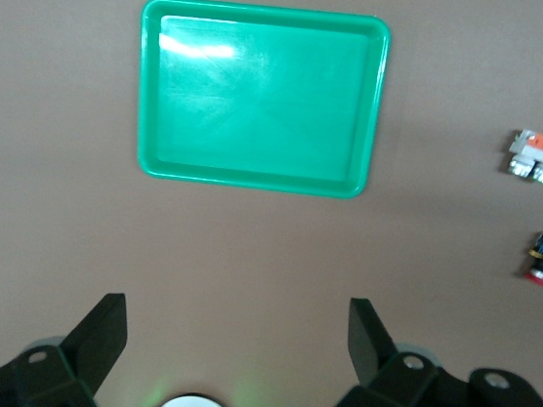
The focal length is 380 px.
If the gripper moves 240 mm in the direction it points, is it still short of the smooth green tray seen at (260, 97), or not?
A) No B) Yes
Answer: B) Yes
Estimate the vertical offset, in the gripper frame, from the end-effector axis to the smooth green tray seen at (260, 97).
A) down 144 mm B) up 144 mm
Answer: B) up 144 mm
